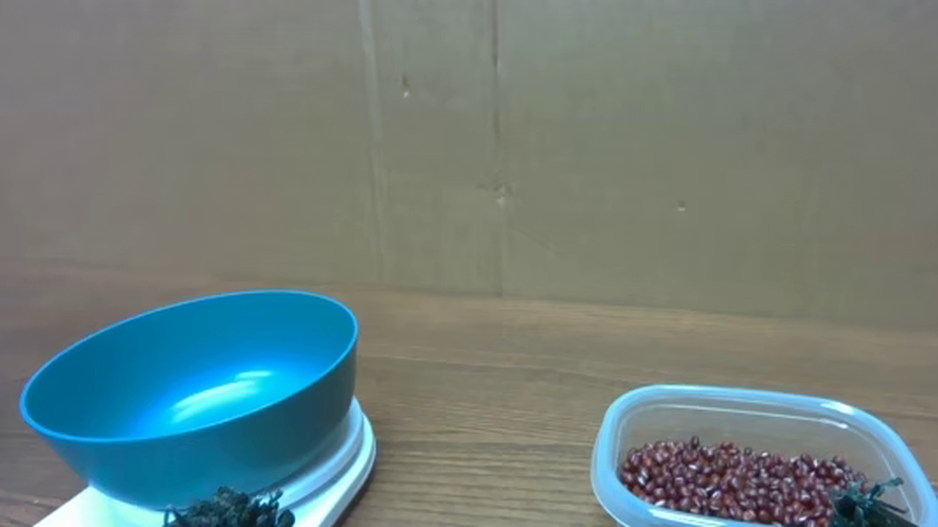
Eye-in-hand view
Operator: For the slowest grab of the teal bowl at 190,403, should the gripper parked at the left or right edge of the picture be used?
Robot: Right
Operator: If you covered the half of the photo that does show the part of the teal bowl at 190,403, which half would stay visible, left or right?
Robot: Right
